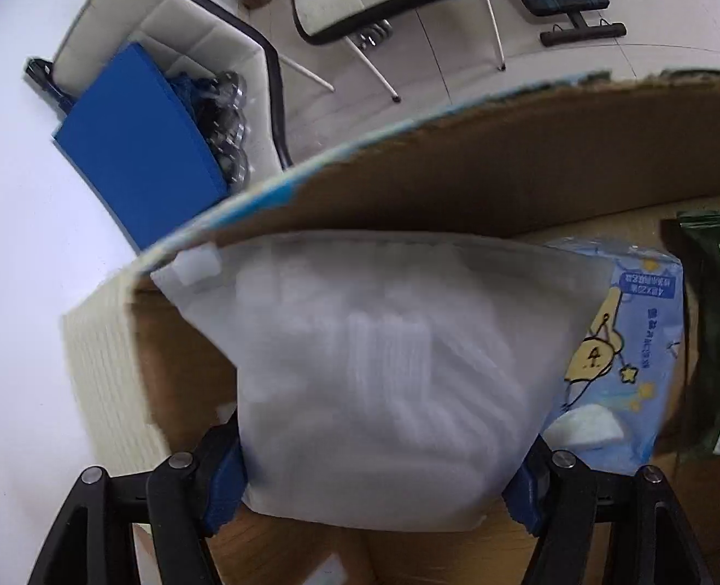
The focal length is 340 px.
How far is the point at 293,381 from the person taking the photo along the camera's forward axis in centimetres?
8.2

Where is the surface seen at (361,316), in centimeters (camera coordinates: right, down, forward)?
(0.0, 0.6, 7.9)

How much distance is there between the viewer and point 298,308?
0.081 metres

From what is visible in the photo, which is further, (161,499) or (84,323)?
(84,323)

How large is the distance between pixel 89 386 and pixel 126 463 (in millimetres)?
149

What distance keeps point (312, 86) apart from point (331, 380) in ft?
3.966

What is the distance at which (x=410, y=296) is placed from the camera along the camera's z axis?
0.079 metres

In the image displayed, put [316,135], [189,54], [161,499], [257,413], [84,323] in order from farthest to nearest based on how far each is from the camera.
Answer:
[316,135] > [189,54] > [84,323] > [257,413] > [161,499]

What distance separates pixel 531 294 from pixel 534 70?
99.0 centimetres

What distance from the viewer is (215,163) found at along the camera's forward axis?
621 mm

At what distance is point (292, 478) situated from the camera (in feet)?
0.287

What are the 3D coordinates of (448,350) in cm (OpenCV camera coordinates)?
(2.1, 1.4, 7.6)

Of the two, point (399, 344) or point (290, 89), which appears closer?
point (399, 344)

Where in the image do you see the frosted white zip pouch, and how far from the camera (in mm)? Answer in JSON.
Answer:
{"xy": [384, 367], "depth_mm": 78}

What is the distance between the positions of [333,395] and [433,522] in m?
0.053

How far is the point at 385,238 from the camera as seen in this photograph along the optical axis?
0.267ft

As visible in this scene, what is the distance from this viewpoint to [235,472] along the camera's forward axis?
79mm

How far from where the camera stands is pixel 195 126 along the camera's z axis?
0.585 m
